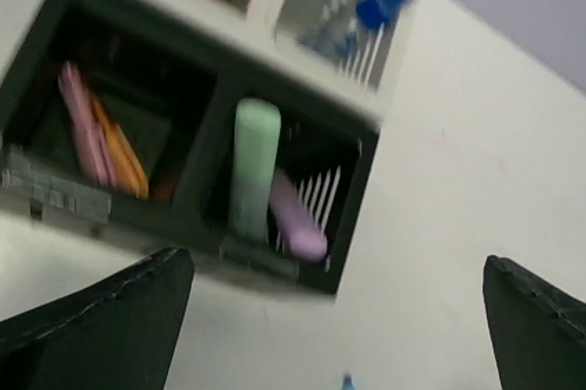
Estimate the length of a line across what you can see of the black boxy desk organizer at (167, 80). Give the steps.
Real size ≈ 18.7 cm
Opposite edges: (5, 72), (349, 244)
Size in the image = √((349 - 5)² + (244 - 72)²) = 385 px
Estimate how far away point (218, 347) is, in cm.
39.2
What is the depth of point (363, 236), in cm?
46.9
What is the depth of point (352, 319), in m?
0.452
